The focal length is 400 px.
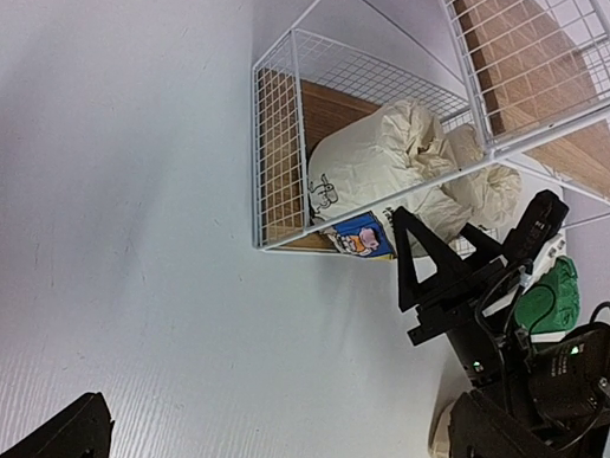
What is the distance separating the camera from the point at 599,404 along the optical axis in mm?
187

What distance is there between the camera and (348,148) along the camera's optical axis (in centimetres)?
32.5

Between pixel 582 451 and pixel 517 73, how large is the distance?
292mm

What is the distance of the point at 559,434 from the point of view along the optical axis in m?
0.226

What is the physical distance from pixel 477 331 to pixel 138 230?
0.900 feet

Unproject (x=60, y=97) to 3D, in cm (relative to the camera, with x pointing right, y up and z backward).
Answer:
(-20.9, 11.2, -28.8)

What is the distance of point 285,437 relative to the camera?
0.343 meters

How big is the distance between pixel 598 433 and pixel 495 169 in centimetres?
29.1

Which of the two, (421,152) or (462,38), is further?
(421,152)

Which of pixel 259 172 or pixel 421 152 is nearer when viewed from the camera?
pixel 421 152

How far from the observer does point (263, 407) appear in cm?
33.8

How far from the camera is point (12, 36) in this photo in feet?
0.872

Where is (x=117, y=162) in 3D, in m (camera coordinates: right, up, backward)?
(-0.157, 0.055, -0.309)

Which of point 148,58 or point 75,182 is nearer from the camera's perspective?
point 75,182

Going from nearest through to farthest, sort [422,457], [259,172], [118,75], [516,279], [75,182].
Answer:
[516,279], [75,182], [118,75], [259,172], [422,457]

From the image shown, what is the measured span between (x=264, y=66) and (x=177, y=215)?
192 millimetres

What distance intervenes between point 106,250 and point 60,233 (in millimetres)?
40

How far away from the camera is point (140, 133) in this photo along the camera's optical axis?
12.79 inches

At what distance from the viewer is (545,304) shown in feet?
1.622

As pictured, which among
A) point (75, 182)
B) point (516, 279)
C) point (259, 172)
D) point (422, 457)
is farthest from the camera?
point (422, 457)

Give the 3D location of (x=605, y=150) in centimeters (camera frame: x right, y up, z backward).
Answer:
(28.4, 7.0, -30.1)

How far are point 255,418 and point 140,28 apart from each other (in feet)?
1.268

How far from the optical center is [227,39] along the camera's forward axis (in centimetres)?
39.7
